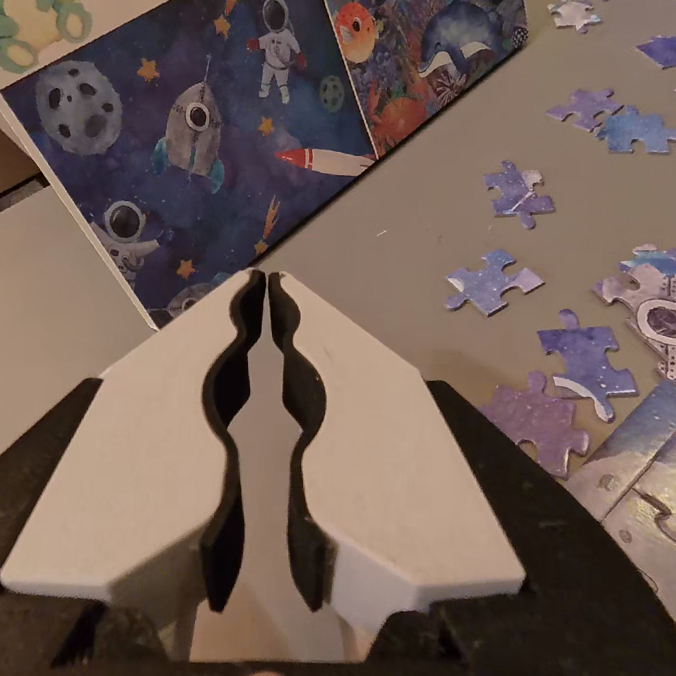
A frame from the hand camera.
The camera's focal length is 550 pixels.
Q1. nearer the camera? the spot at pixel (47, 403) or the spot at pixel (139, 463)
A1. The spot at pixel (139, 463).

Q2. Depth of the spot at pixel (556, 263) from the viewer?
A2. Maybe 0.254 m.

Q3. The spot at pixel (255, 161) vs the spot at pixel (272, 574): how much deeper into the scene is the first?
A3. It's 0.068 m farther away.

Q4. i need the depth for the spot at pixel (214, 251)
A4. Around 0.242 m.

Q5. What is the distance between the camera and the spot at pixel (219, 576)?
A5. Approximately 0.071 m.

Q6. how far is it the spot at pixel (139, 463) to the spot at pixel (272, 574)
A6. About 0.117 m apart.

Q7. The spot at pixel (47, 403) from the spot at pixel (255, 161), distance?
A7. 0.140 m or so.

